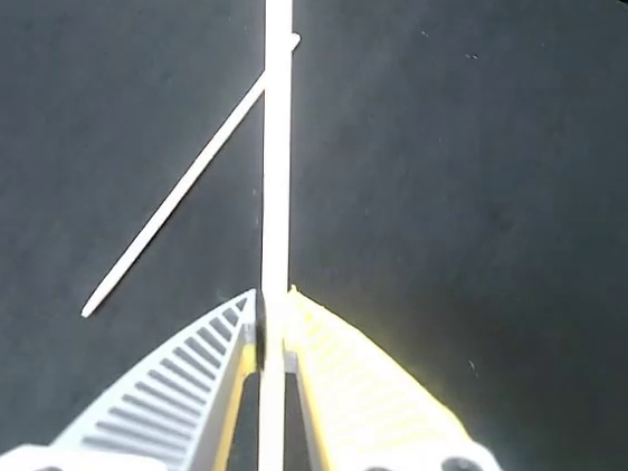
the point at (420, 383) camera depth: 0.27 m
the point at (151, 163) camera range: 0.27 m
distance between the point at (481, 160) and the point at (523, 213): 0.04 m
the point at (523, 213) depth: 0.29 m
the point at (298, 233) distance from the point at (151, 163): 0.09 m
